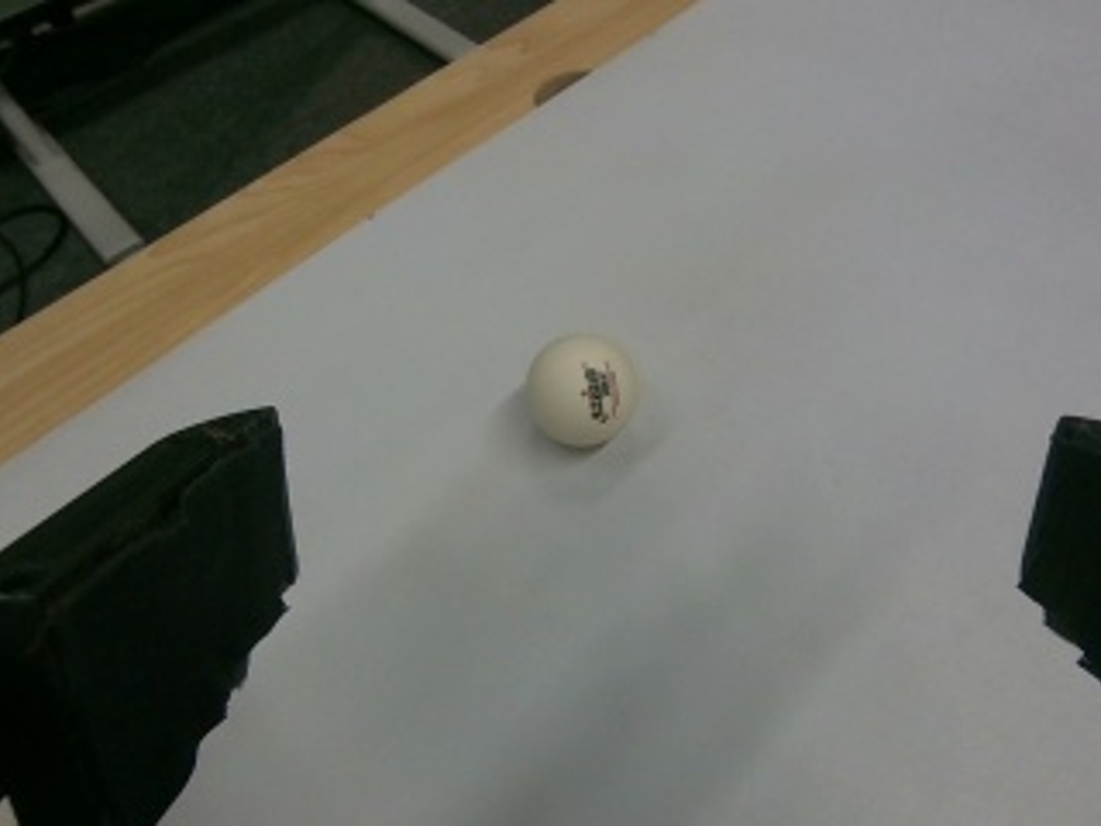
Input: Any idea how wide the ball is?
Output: Approximately 1.4 inches.
